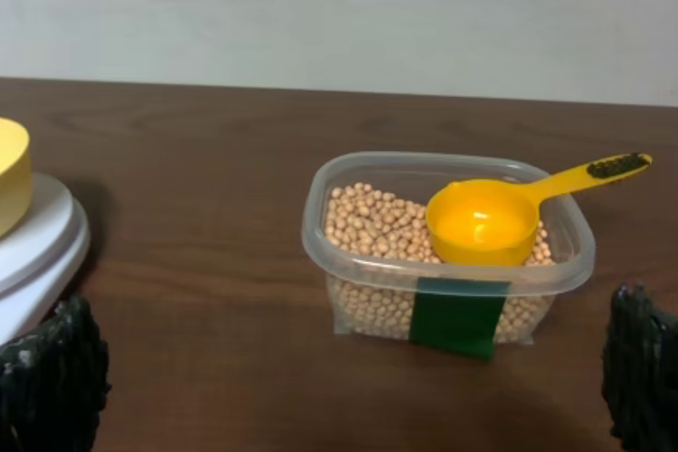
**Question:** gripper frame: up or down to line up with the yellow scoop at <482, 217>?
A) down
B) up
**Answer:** A) down

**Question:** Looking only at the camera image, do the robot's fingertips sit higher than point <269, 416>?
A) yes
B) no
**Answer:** A) yes

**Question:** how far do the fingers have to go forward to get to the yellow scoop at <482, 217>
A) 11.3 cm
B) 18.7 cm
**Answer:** B) 18.7 cm

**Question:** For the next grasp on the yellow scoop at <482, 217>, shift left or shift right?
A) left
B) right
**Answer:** B) right

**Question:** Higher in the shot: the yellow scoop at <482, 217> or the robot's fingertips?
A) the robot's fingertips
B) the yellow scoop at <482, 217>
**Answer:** B) the yellow scoop at <482, 217>

